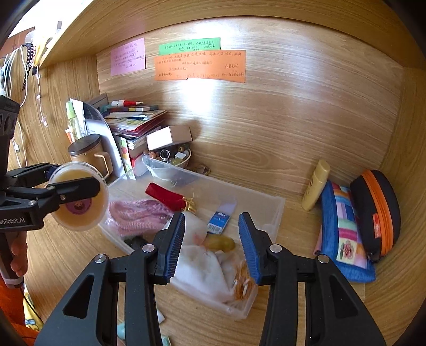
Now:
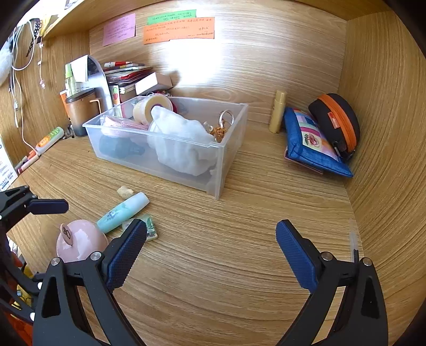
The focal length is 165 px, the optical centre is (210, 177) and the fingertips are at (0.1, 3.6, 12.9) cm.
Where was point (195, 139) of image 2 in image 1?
[215, 297]
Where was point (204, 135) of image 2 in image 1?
[225, 295]
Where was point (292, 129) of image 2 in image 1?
[330, 230]
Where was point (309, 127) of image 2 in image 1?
[348, 228]
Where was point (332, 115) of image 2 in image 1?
[376, 219]
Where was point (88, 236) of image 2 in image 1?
out of view
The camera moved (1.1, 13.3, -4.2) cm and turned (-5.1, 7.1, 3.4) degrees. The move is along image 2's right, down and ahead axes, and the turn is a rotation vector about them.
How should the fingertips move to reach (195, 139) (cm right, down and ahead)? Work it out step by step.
In image 1: (215, 297)
Lens distortion: too large to triangulate
Estimated depth ≈ 16.7 cm
Right of the camera = (x - centre x) × depth / focal length = (195 - 210) × 16.7 / 165 = -1.5 cm
Down from the camera = (y - centre y) × depth / focal length = (139 - 177) × 16.7 / 165 = -3.8 cm
Offset = (right, down, depth) - fingertips = (-1.5, -3.8, 16.7) - (0.1, 3.6, 12.9) = (-1.6, -7.4, 3.8) cm
Is that point where the fingertips would close? no
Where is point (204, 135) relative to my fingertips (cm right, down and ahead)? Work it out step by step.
In image 1: (225, 295)
Lens distortion: too large to triangulate
Estimated depth ≈ 16.9 cm
Right of the camera = (x - centre x) × depth / focal length = (204 - 210) × 16.9 / 165 = -0.6 cm
Down from the camera = (y - centre y) × depth / focal length = (135 - 177) × 16.9 / 165 = -4.3 cm
Offset = (right, down, depth) - fingertips = (-0.6, -4.3, 16.9) - (0.1, 3.6, 12.9) = (-0.7, -7.9, 4.0) cm
Is that point where the fingertips would close? no
